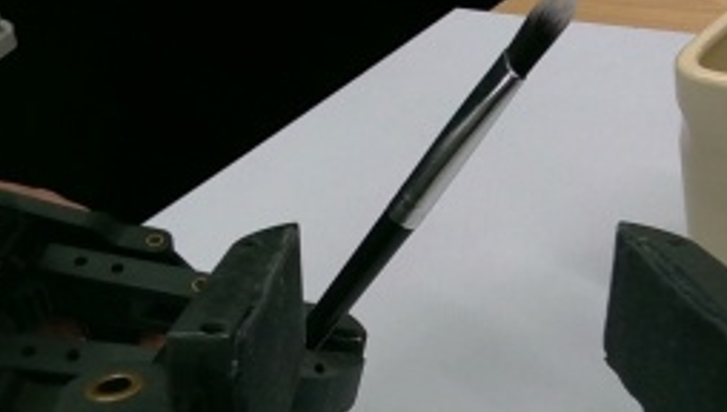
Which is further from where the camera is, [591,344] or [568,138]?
[568,138]

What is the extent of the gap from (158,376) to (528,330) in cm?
23.4

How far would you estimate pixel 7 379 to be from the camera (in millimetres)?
141

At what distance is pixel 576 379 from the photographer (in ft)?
0.82

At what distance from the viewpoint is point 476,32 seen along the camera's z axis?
557mm

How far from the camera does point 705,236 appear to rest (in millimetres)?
235

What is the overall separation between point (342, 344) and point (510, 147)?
10.53 inches

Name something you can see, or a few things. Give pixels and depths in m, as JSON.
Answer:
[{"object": "brush", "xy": [439, 175], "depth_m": 0.121}]

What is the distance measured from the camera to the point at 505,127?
0.42 metres

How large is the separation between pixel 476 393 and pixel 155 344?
14.2cm

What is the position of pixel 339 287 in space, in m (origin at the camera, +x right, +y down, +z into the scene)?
(-0.005, 0.019, 0.145)

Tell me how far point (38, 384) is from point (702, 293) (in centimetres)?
13.9

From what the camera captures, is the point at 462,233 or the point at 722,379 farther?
the point at 462,233

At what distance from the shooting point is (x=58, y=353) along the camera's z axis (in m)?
0.15

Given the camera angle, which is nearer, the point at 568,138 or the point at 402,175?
the point at 568,138

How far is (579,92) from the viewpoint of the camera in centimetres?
41.6

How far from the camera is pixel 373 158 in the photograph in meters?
0.45

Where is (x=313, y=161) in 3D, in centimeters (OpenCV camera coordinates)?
(-3.7, -3.4, 48.3)
